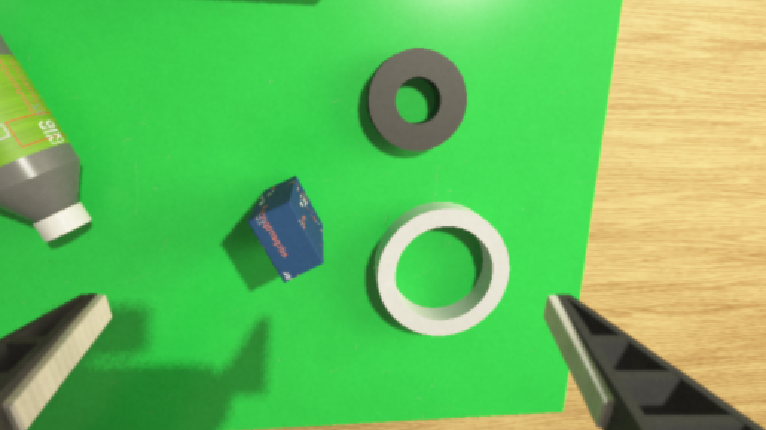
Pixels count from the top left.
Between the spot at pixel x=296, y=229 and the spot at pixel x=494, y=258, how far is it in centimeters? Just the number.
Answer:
16.5
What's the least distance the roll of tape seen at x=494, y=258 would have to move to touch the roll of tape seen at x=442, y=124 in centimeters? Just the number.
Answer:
4.3
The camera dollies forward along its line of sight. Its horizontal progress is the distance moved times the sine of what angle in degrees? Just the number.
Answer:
15
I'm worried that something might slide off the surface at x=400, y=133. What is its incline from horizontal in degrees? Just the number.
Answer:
0
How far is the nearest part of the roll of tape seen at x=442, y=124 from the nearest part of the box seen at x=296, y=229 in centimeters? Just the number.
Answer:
6.7
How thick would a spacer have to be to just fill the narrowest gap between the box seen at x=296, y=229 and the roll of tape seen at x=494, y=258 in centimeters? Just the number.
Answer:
4.7
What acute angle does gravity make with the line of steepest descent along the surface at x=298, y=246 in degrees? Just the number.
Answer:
90
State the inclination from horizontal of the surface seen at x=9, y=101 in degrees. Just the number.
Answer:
53
